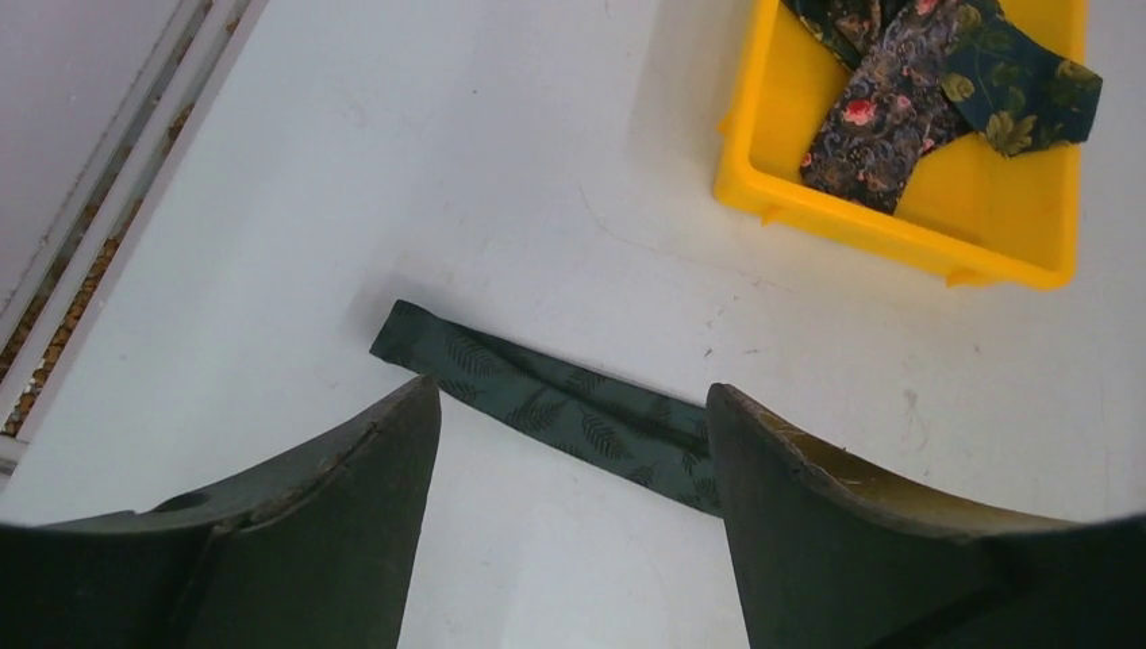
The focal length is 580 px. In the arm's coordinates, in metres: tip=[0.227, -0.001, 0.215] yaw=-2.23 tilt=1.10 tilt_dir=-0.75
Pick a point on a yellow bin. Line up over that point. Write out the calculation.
Yellow bin: pixel (980, 229)
Spot straight below the gripper: (511, 426)
Error right in the image ≈ 0.351 m
Error up in the image ≈ 0.149 m
Image right, in the arm's axes = (cos(yaw), sin(yaw)) = (cos(-2.23), sin(-2.23)) = (-0.612, -0.790)
Image up, in the arm's axes = (-sin(yaw), cos(yaw)) = (0.790, -0.612)
Move = error right × image right + error up × image up = 0.351 × (-0.612, -0.790) + 0.149 × (0.790, -0.612) = (-0.097, -0.368) m
New position = tip + move = (0.227, -0.001) + (-0.097, -0.368) = (0.130, -0.369) m
Distance to move = √((-0.097)² + (-0.368)²) = 0.381 m
Lined up before the move (within 0.02 m)? 0.381 ≥ 0.02, so no
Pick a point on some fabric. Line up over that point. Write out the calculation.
Fabric: pixel (626, 429)
Spot straight below the gripper: (511, 426)
Error right in the image ≈ 0.069 m
Error up in the image ≈ -0.001 m
Image right, in the arm's axes = (cos(yaw), sin(yaw)) = (cos(-2.23), sin(-2.23)) = (-0.612, -0.790)
Image up, in the arm's axes = (-sin(yaw), cos(yaw)) = (0.790, -0.612)
Move = error right × image right + error up × image up = 0.069 × (-0.612, -0.790) + (-0.001) × (0.790, -0.612) = (-0.043, -0.054) m
New position = tip + move = (0.227, -0.001) + (-0.043, -0.054) = (0.184, -0.055) m
Distance to move = √((-0.043)² + (-0.054)²) = 0.069 m
Lined up before the move (within 0.02 m)? 0.069 ≥ 0.02, so no
